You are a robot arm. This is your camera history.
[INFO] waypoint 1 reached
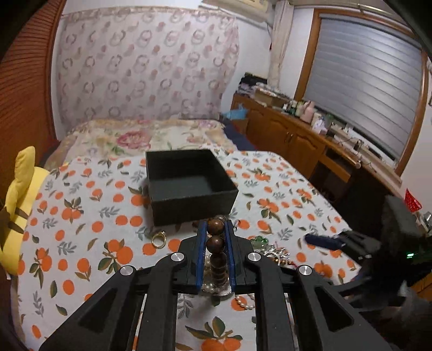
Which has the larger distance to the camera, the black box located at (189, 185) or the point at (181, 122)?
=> The point at (181, 122).
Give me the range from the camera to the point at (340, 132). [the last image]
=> 4.3 ft.
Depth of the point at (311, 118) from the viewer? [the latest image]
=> 4.8 ft.
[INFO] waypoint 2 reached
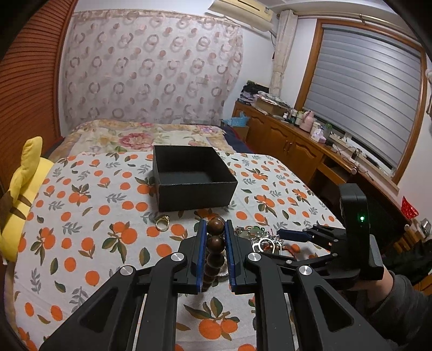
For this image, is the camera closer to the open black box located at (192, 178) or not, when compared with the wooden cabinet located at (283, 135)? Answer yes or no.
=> Yes.
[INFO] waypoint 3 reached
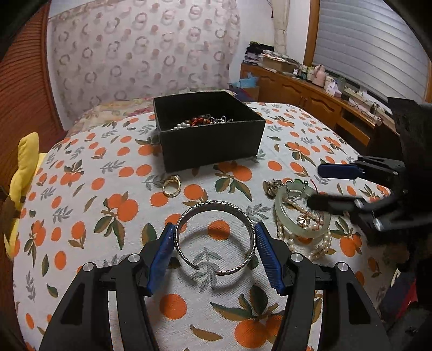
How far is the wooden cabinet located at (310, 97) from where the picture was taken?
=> 3.8 ft.
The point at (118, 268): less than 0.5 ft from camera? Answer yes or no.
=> Yes.
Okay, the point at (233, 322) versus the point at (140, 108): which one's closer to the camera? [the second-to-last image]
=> The point at (233, 322).
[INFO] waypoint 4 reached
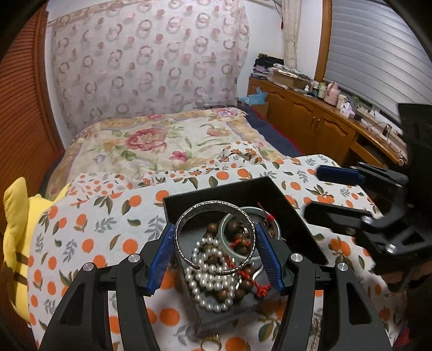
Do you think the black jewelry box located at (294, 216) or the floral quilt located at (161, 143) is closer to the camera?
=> The black jewelry box.
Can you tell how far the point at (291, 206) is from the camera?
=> 0.5 ft.
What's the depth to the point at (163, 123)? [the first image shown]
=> 4.3 ft.
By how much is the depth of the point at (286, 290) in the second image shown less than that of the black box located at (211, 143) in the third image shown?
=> 0.4 ft.
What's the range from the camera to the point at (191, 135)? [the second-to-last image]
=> 0.6 ft.
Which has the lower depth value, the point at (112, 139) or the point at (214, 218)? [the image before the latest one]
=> The point at (214, 218).
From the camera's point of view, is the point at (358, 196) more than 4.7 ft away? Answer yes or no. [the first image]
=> No.
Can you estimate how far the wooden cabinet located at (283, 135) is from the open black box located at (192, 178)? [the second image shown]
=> 5.0 ft.
